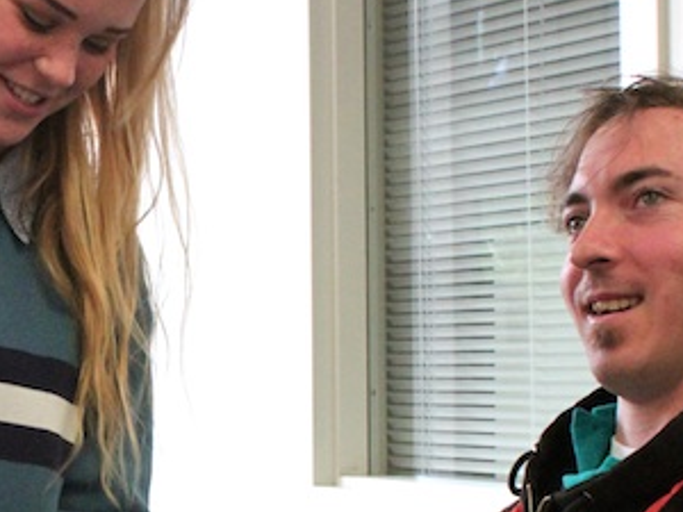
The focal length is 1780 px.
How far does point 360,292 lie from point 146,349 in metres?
1.67

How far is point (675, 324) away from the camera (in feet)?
4.97

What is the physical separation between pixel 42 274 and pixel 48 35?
19 centimetres

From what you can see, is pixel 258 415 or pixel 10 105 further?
pixel 258 415

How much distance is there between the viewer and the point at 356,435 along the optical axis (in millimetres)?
3074

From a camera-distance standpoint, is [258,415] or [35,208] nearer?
[35,208]

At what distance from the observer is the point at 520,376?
108 inches

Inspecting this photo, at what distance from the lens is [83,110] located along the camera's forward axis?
1440 millimetres

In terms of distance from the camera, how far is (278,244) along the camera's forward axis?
3187 millimetres

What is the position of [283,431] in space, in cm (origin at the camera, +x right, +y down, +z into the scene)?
(-10, 31, 315)

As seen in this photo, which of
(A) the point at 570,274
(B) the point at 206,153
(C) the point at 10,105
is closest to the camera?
(C) the point at 10,105

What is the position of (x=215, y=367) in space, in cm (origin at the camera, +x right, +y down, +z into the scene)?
(-24, 22, 343)

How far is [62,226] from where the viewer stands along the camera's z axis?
4.55ft

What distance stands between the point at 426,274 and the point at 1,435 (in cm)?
177

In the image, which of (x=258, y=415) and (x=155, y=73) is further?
(x=258, y=415)

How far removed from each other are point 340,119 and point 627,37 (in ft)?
2.57

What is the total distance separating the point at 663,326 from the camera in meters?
1.52

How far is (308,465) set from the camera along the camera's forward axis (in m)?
3.06

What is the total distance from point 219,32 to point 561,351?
1127 mm

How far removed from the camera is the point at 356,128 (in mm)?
3125

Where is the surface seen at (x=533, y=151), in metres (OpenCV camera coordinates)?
(0.29, -0.16, 2.75)

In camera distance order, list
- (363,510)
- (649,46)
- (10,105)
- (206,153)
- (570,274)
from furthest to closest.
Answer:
1. (206,153)
2. (363,510)
3. (649,46)
4. (570,274)
5. (10,105)

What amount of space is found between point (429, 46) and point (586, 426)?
1.49m
